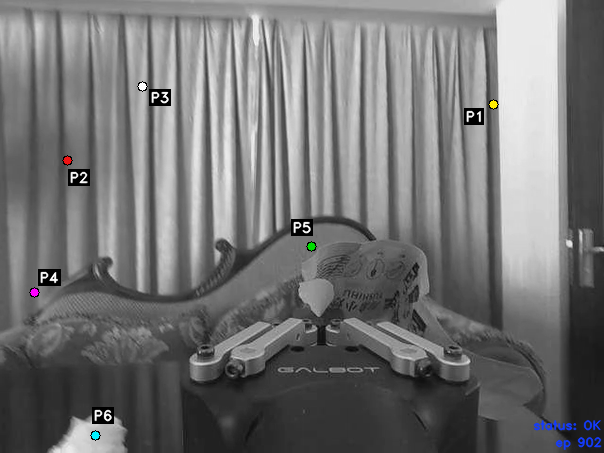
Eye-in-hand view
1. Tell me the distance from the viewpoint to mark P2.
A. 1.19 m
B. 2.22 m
B. 2.22 m
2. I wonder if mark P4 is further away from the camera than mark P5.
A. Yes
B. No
A. Yes
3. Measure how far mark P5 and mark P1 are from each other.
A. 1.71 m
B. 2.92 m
A. 1.71 m
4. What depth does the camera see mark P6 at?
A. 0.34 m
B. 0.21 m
A. 0.34 m
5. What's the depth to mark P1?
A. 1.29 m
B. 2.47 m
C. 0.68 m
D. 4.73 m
B. 2.47 m
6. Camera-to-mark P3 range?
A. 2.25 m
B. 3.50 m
A. 2.25 m
